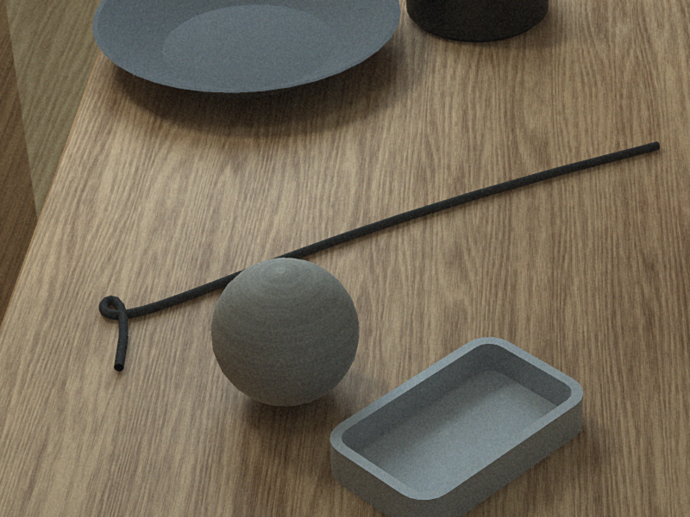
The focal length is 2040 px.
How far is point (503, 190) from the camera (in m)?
1.061
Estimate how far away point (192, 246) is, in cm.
103.2
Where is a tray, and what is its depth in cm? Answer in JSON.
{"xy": [456, 431], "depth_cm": 90.2}
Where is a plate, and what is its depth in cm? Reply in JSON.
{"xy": [241, 40], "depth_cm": 119.8}
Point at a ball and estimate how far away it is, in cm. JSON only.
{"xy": [285, 332], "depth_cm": 88.2}
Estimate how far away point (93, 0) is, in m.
2.996
